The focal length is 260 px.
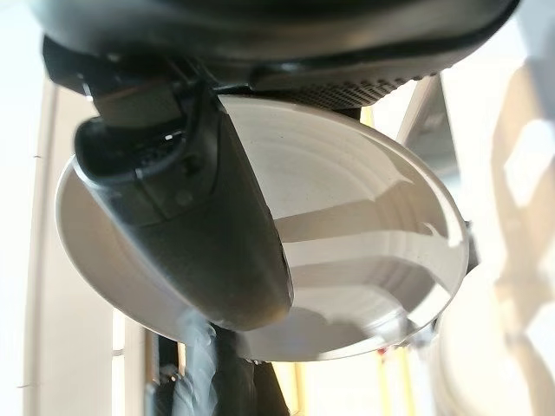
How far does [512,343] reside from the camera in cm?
14.7

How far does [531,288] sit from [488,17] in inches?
5.61

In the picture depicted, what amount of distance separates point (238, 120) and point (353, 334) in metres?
0.147

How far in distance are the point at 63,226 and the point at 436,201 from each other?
0.153 meters

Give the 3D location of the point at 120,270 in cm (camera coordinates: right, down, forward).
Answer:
(-8.7, 3.0, 14.6)

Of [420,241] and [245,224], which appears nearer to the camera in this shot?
[245,224]

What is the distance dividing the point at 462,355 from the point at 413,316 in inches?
10.95

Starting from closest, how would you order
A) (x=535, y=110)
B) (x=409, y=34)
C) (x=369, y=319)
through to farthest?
1. (x=409, y=34)
2. (x=535, y=110)
3. (x=369, y=319)

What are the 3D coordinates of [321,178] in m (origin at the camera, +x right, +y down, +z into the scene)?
(0.019, -0.017, 0.115)

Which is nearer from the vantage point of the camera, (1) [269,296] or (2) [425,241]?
(1) [269,296]

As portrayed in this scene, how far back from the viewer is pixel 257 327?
0.088m

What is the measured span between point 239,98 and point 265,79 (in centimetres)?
1.6

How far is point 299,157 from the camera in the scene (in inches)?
4.22

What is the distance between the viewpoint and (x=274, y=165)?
114mm

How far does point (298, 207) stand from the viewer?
0.423 feet

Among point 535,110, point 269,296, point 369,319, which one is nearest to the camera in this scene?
point 269,296

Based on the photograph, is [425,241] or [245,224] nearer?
[245,224]

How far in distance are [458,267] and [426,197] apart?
3.6cm

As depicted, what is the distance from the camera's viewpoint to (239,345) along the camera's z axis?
12.7 cm

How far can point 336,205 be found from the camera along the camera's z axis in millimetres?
125

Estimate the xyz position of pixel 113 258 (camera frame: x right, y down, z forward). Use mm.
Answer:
(-89, 23, 142)

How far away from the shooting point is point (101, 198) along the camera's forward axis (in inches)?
1.97

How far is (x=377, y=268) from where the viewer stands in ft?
0.472
